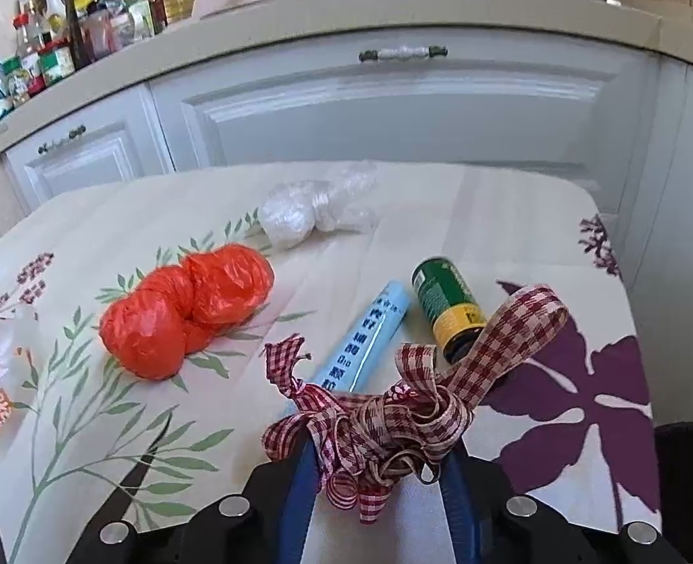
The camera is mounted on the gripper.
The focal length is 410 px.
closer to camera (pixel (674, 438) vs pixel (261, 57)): Pixel (674, 438)
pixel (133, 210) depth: 37.9 centimeters
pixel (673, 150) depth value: 45.2 centimeters
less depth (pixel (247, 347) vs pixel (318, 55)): Pixel (247, 347)
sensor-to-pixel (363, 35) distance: 48.0 centimeters
